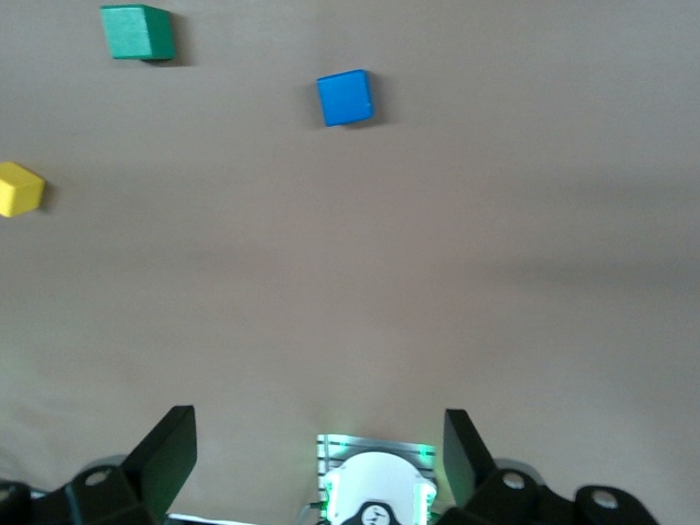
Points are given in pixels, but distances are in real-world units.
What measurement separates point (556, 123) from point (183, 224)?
486 millimetres

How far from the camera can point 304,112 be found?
1.645 ft

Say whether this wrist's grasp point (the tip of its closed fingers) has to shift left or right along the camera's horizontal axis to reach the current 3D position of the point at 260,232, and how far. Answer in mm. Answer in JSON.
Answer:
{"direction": "left", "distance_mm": 113}

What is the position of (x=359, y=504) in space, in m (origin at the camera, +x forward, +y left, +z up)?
(0.615, -0.009, -0.352)

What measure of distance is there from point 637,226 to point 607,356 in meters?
0.186

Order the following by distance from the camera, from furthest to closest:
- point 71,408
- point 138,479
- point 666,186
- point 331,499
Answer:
point 71,408
point 331,499
point 666,186
point 138,479

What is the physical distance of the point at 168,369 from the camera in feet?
2.278

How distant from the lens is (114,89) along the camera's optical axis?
0.520 m

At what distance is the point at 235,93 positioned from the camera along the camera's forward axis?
0.503m

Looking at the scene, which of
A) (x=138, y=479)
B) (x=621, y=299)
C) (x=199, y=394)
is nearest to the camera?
(x=138, y=479)

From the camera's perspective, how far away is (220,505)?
2.692 ft

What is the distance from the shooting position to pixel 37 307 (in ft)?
2.228

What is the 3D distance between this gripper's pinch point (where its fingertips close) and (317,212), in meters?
0.408

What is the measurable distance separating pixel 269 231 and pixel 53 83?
0.326 metres

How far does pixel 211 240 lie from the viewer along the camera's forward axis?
586 mm

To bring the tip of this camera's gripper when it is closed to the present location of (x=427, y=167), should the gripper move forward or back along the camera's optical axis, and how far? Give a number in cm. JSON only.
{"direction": "forward", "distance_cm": 34.4}

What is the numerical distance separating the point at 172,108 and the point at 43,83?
0.564 feet

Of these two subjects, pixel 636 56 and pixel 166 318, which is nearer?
pixel 636 56

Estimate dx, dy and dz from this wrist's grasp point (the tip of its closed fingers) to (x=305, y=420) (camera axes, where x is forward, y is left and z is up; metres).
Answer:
(0.534, 0.067, -0.199)

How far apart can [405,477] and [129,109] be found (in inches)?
26.22

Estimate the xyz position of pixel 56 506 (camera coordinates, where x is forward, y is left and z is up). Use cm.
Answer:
(10.1, 7.1, -5.8)

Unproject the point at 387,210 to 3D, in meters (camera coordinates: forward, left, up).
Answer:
(0.535, -0.044, 0.068)

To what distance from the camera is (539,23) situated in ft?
1.422

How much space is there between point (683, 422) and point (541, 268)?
0.326 meters

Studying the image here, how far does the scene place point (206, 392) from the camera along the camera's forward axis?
0.703 meters
